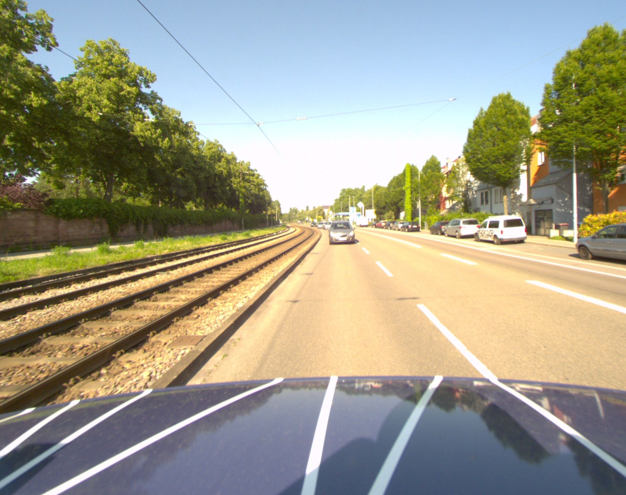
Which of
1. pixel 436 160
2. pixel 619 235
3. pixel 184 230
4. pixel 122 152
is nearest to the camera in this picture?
pixel 619 235

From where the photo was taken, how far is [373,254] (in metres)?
14.9

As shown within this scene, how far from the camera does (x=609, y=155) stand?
1582 centimetres

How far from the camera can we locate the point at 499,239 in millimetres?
19019

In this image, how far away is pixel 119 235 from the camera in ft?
76.9

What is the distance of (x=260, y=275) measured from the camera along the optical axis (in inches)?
403

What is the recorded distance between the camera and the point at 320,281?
8.90 metres

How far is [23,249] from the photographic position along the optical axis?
53.5 feet

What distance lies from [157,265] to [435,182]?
40.9 metres

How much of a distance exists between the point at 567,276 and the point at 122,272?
13849 millimetres

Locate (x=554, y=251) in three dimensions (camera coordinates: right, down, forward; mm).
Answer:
(12623, 220, 15331)

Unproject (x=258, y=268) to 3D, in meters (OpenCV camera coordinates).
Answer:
(-1.75, 0.68, 10.58)

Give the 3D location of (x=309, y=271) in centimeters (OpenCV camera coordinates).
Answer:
(-7, 80, 1060)

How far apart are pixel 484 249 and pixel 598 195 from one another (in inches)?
450

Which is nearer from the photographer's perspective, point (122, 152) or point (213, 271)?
point (213, 271)

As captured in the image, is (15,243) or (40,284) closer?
(40,284)

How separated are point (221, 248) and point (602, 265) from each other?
18526mm

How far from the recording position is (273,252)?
17.9 m

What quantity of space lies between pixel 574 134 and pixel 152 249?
913 inches

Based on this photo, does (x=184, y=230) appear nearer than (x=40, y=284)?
No

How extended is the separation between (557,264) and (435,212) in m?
35.1

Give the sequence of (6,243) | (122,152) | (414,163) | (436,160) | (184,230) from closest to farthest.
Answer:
(6,243) → (122,152) → (184,230) → (436,160) → (414,163)

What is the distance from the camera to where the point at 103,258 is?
42.6 ft
